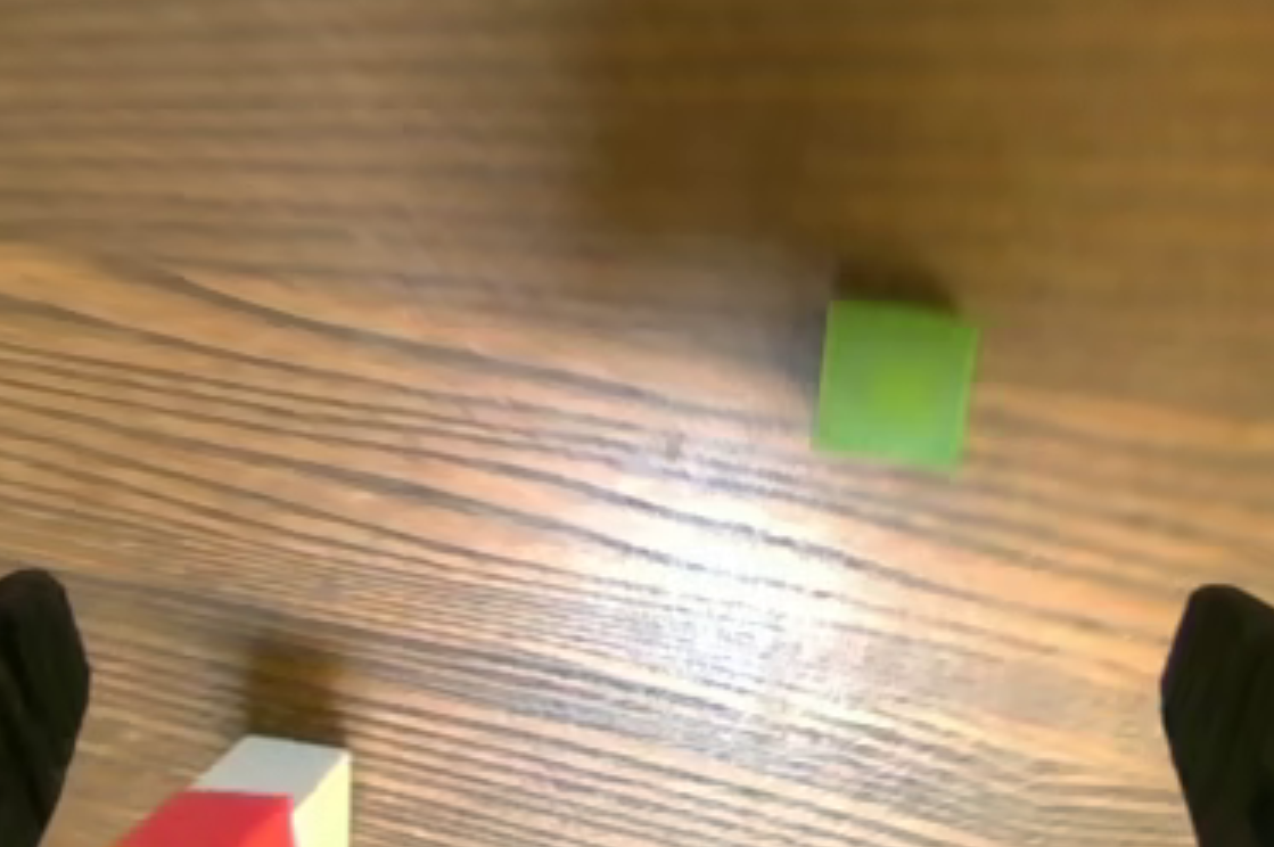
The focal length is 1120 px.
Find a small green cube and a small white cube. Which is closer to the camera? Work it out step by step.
Small green cube: pixel (896, 380), depth ≈ 19.5 cm
Small white cube: pixel (322, 824), depth ≈ 23.4 cm
Compare the depths: 19.5 < 23.4
Answer: small green cube
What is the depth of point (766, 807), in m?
0.23
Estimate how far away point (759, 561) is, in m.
0.23
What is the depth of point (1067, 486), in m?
0.22
